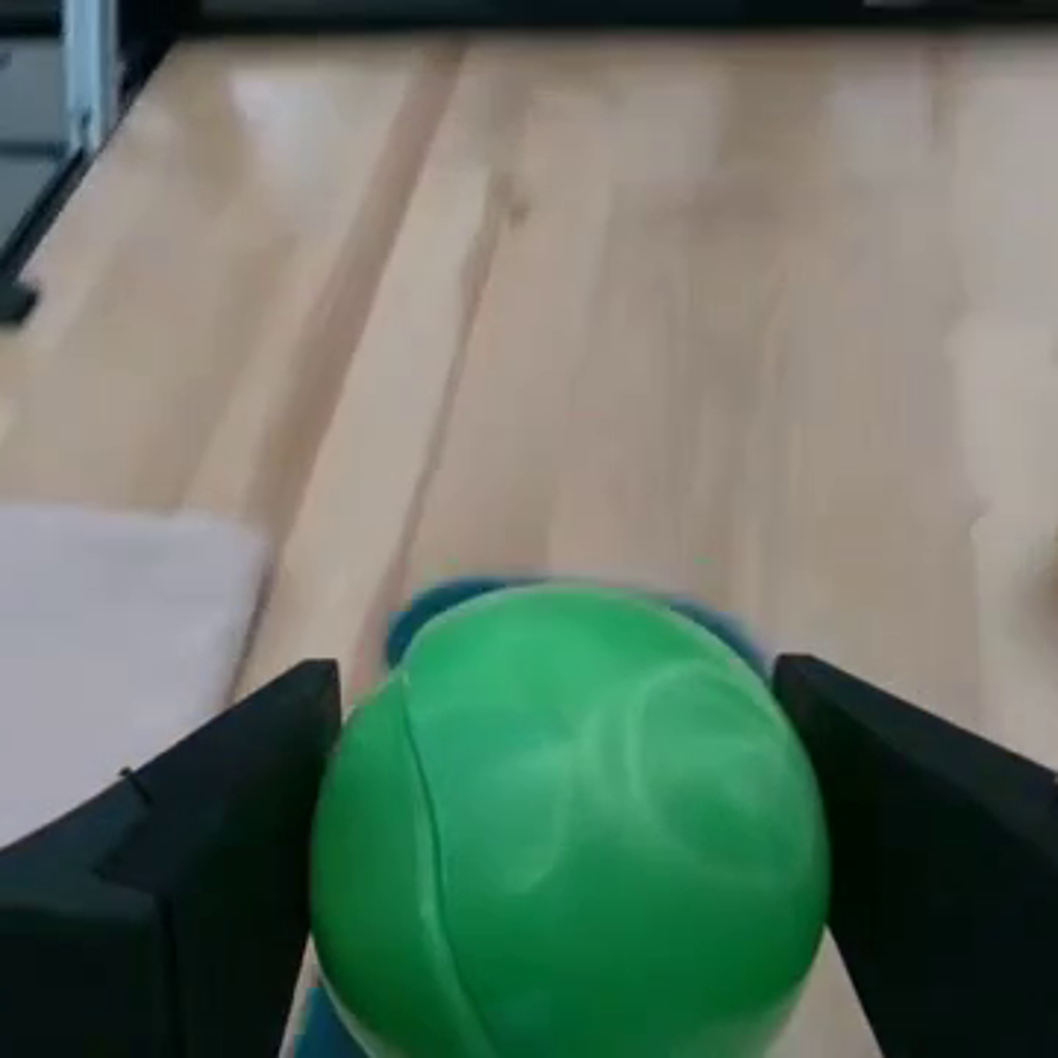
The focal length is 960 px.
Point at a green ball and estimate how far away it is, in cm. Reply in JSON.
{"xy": [568, 809], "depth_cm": 7.3}
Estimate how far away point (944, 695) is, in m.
0.284
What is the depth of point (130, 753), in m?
0.294
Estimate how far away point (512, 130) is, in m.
0.475
